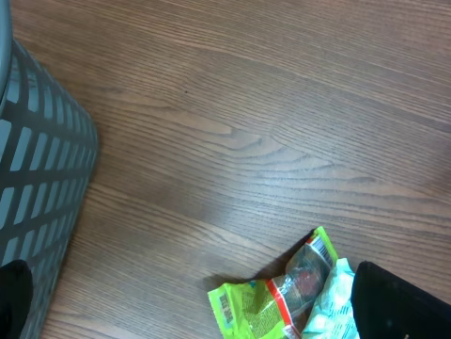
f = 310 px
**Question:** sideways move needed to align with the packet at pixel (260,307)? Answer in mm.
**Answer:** It's 79 millimeters right.

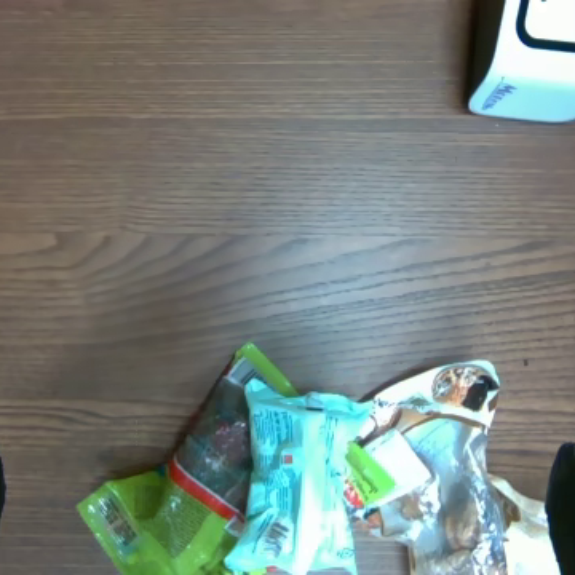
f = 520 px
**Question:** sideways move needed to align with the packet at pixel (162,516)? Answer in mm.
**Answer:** It's 69 millimeters left.

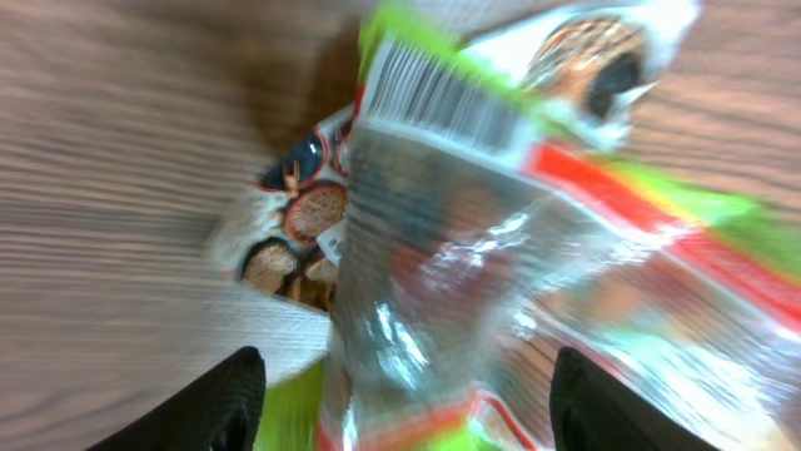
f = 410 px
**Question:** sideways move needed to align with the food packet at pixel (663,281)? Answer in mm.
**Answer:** It's 135 millimeters right.

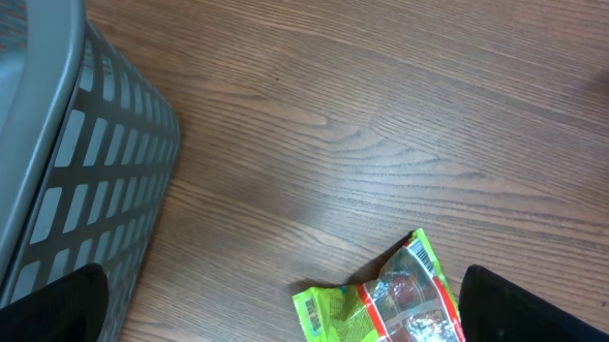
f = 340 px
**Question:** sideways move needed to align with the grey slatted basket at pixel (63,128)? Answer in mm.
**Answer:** It's 71 millimeters left.

